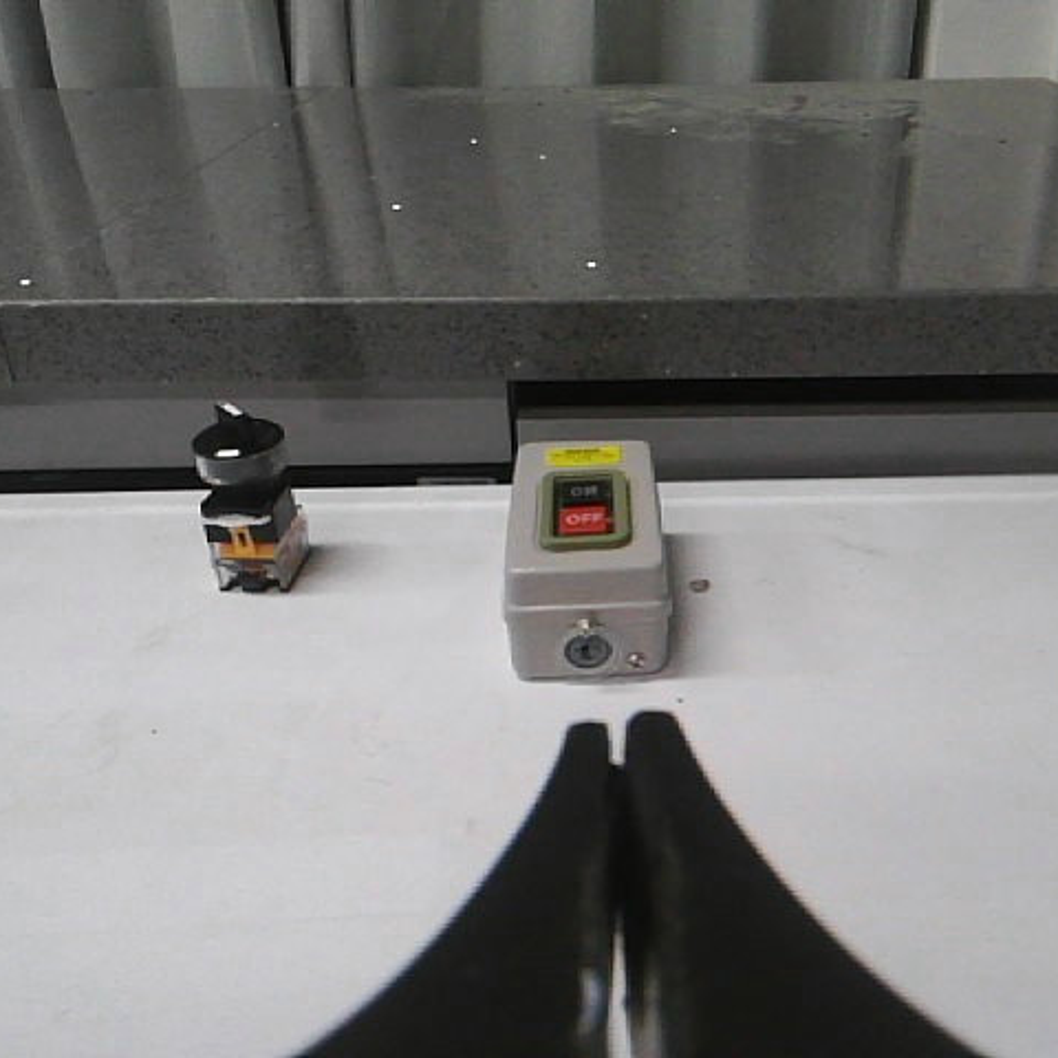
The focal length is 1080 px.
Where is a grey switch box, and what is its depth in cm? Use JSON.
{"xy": [585, 556], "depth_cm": 37.6}
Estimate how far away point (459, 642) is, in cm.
41.6
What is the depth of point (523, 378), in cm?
49.1
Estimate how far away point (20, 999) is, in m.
0.285
